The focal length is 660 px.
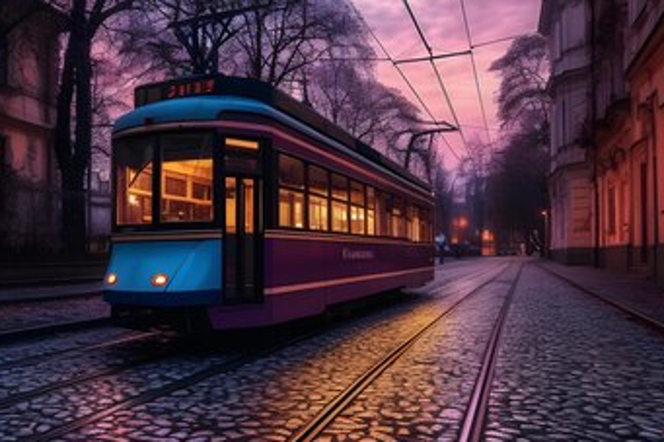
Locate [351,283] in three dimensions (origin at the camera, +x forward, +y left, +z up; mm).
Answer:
(11523, -293, -1070)

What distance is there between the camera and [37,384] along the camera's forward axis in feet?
19.6

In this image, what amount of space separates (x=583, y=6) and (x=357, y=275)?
33.0m

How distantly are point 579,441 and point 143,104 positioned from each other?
6735 mm

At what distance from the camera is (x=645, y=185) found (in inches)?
922

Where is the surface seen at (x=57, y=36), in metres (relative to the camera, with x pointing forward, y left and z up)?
(24.59, 10.65, 7.18)

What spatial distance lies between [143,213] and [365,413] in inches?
167

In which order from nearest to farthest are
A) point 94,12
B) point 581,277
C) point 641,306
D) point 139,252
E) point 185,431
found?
point 185,431 < point 139,252 < point 641,306 < point 94,12 < point 581,277

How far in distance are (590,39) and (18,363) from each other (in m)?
32.1

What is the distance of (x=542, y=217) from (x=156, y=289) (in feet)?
223

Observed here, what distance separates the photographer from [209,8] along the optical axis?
73.2 ft

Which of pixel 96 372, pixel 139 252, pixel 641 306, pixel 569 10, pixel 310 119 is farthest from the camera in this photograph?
pixel 569 10

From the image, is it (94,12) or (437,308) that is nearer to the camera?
(437,308)

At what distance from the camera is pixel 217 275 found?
7.74 meters

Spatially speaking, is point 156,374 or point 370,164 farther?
point 370,164

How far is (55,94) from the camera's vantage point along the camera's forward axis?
89.4 feet

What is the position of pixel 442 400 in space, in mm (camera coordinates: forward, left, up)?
(5693, -898, -1493)

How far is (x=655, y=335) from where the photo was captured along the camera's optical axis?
9.69 m

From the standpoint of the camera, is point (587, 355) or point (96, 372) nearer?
point (96, 372)

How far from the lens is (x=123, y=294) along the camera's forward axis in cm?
771

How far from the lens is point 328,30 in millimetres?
32345

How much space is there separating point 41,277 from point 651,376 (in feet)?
54.5

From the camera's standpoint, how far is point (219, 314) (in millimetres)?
7795
